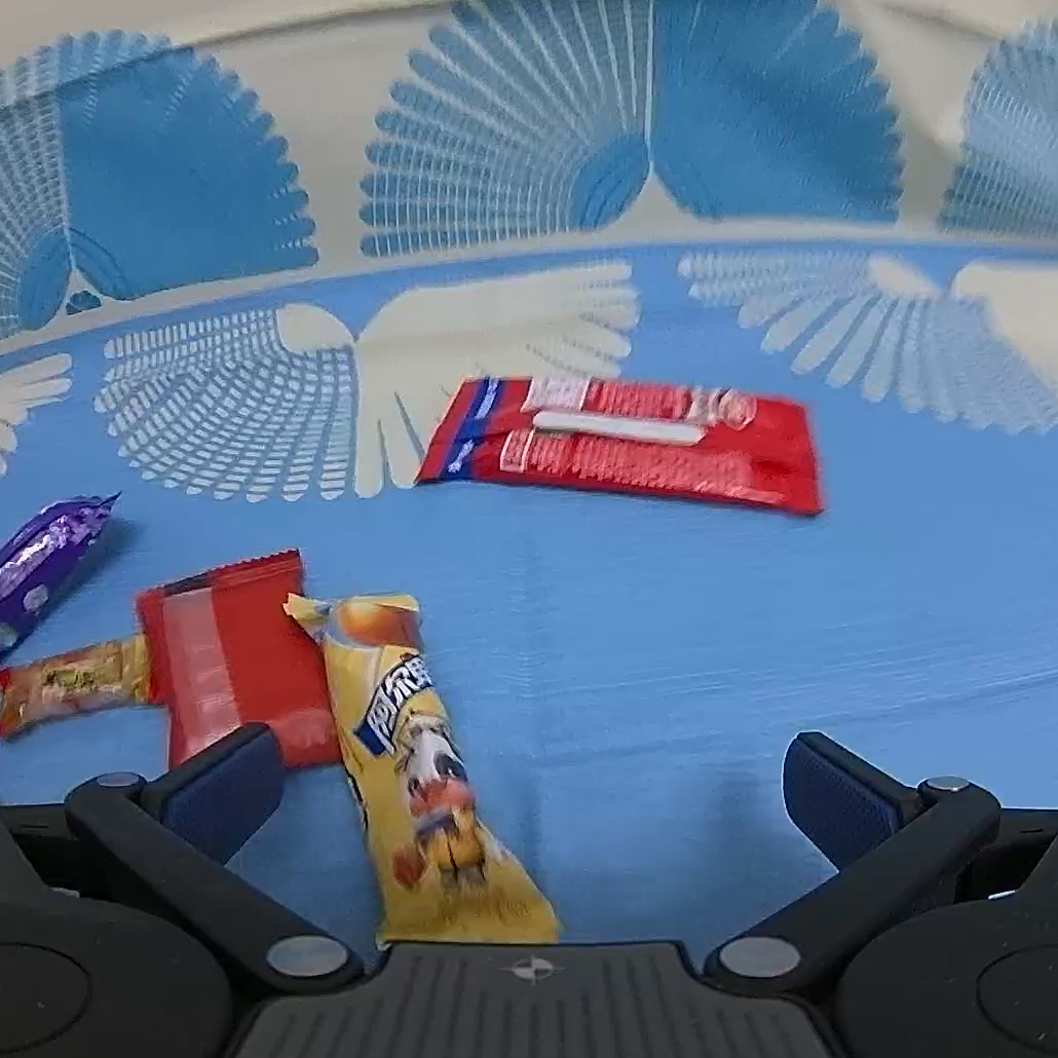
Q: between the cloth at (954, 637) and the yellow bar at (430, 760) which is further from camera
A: the cloth
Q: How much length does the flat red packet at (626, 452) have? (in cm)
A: 14cm
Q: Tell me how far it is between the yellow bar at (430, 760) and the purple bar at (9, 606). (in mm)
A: 171mm
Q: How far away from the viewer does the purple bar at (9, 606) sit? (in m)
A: 0.22m
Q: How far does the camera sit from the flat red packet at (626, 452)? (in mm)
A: 262mm
